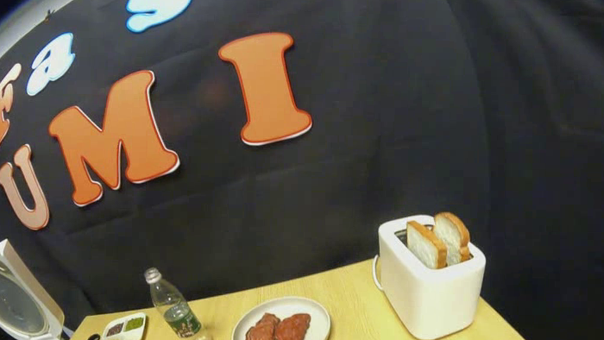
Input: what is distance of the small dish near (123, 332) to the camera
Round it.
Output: Around 0.50 m.
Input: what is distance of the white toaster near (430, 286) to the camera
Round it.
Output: Around 0.32 m.
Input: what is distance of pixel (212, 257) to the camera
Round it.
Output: Around 0.67 m.
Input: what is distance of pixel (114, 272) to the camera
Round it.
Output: Around 0.65 m.
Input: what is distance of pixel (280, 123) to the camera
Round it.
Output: Around 0.63 m.
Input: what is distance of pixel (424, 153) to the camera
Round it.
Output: Around 0.66 m.
